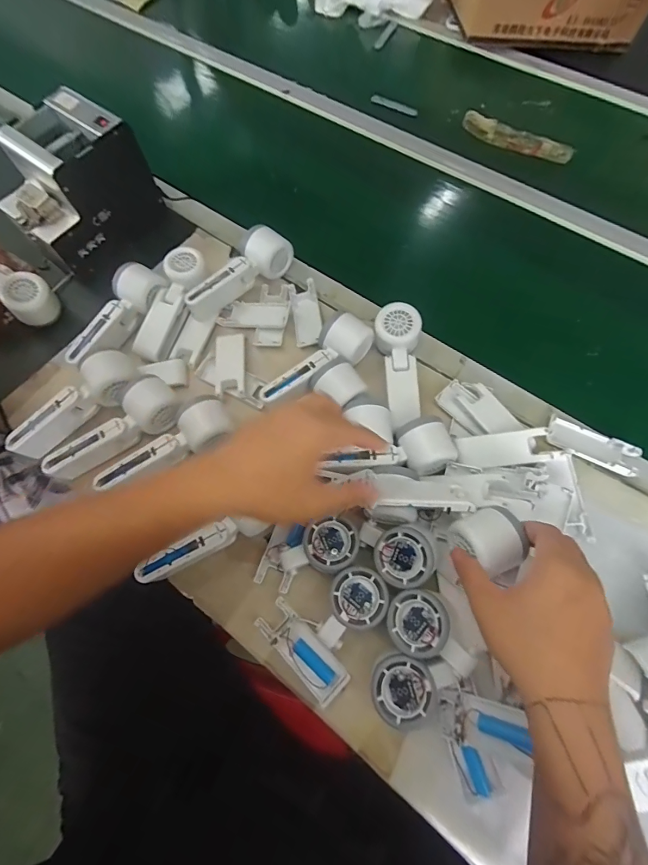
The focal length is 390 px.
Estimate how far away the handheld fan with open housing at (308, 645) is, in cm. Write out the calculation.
Edge pixels: (278, 598), (347, 685)
Real size ~ 11.1 cm
Apparent size = sqrt((347 - 278)**2 + (685 - 598)**2) = 111 px
Depth = focal length * real size / apparent size = 390 * 11.1 / 111 = 39.0 cm
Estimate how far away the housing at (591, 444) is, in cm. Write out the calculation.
Edge pixels: (547, 426), (647, 467)
Real size ~ 12.9 cm
Apparent size = sqrt((647 - 547)**2 + (467 - 426)**2) = 108 px
Depth = focal length * real size / apparent size = 390 * 12.9 / 108 = 46.6 cm
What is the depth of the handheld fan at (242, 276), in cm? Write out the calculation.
Edge pixels: (281, 236), (197, 321)
Real size ~ 16.8 cm
Apparent size = sqrt((281 - 197)**2 + (321 - 236)**2) = 120 px
Depth = focal length * real size / apparent size = 390 * 16.8 / 120 = 54.6 cm
